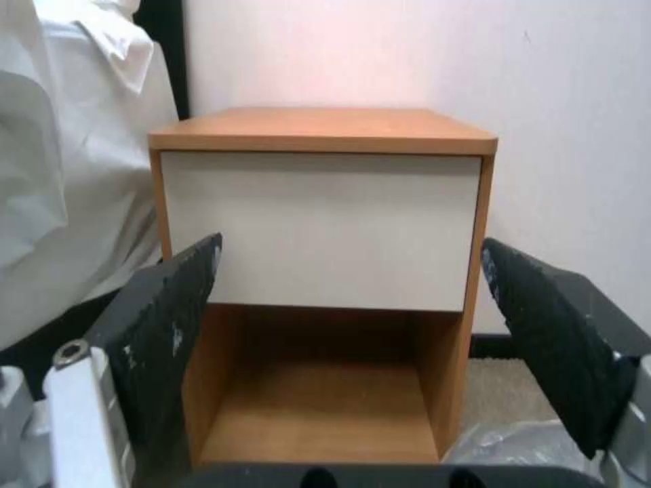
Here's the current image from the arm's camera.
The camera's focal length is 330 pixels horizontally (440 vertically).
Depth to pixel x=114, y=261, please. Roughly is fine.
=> 39 centimeters
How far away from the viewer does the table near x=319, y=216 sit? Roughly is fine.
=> 38 centimeters
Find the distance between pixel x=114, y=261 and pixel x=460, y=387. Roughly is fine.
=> 45 centimeters
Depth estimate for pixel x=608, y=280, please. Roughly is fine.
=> 72 centimeters
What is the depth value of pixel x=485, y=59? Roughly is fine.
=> 62 centimeters
